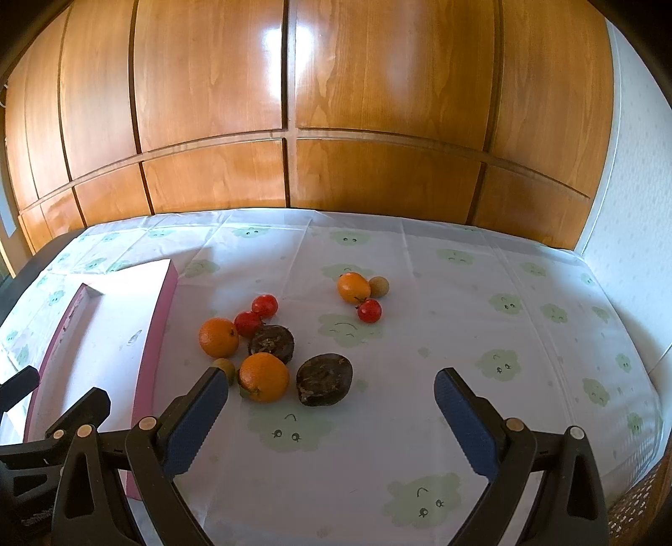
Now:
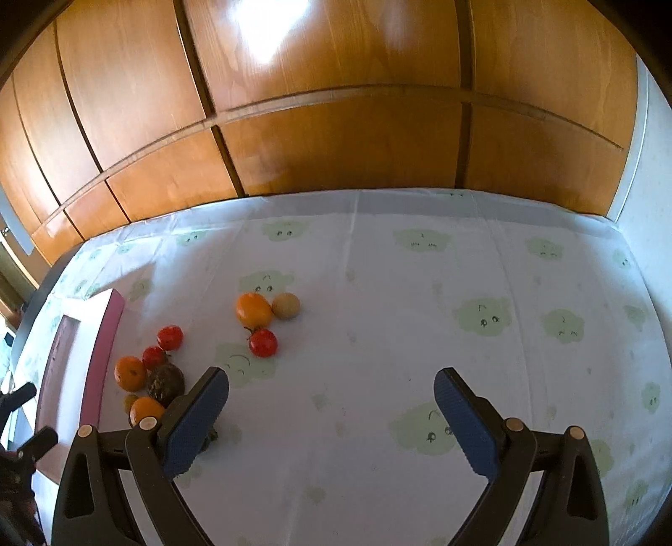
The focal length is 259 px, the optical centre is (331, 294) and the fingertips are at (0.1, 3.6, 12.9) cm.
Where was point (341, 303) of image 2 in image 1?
[416, 290]
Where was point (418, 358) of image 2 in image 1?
[477, 327]
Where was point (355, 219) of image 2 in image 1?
[404, 237]
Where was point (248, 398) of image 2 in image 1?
[364, 355]
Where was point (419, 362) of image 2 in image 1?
[478, 327]
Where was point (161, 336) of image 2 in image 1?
[260, 302]
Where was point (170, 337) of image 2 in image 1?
[269, 304]
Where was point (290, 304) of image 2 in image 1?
[384, 285]
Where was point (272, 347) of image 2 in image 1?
[379, 314]
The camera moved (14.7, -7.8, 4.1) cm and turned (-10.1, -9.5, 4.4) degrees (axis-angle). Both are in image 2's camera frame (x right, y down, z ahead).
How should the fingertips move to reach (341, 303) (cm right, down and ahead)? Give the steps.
Match in image 1: (416, 290)
Lens distortion: small
Corrected for the turn = (416, 290) rotated by (10.1, 9.5, -4.4) degrees = (467, 233)
Shift in x = 467 − 341 = 126 px
Pixels from centre = 467 − 331 = 136 px
Depth = (focal length × move right − pixels from centre × move ahead) ÷ shift = (259 × 14.7 − 136 × 4.1) ÷ 126 = (3807.3 − 557.6) ÷ 126 = 3249.7 ÷ 126 = 25.8 cm
Right of the camera = (x − centre x) × depth ÷ focal length = (341 − 331) × 25.8 ÷ 259 = 1.0 cm
Down from the camera = (y − centre y) × depth ÷ focal length = (303 − 294) × 25.8 ÷ 259 = 0.9 cm
Offset = (right, down, depth) − fingertips = (1.0, 0.9, 25.8) − (0.1, 3.6, 12.9) = (0.9, -2.7, 12.9) cm
Would closing now pinch that exact spot? no
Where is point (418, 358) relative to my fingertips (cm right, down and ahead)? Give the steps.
Match in image 1: (477, 327)
Lens distortion: too large to triangulate
Depth by eye ≈ 20.5 cm
Right of the camera ≈ 7.3 cm
Down from the camera ≈ 5.4 cm
Offset = (right, down, depth) − fingertips = (7.3, 5.4, 20.5) − (0.1, 3.6, 12.9) = (7.2, 1.8, 7.6) cm
Would closing now pinch that exact spot? no
